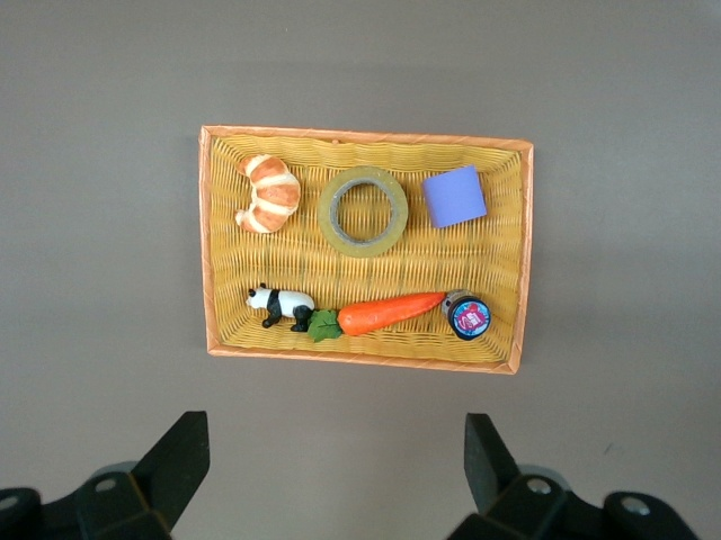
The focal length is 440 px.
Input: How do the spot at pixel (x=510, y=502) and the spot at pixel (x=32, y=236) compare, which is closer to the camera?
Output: spot at pixel (x=510, y=502)
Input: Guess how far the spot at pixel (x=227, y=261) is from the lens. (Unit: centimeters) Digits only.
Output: 57.2
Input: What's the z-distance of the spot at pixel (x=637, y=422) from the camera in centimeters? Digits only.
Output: 60.8
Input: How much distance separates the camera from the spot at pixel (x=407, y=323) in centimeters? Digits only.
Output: 59.3
